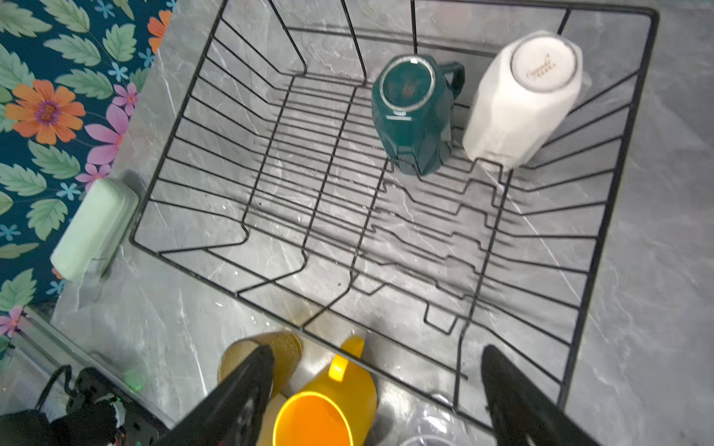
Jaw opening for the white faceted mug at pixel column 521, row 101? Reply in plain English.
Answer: Maybe 72 mm.
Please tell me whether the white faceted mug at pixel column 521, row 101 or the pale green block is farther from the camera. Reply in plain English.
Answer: Farther: the pale green block
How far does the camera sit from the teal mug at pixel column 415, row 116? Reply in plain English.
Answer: The depth is 207 mm.
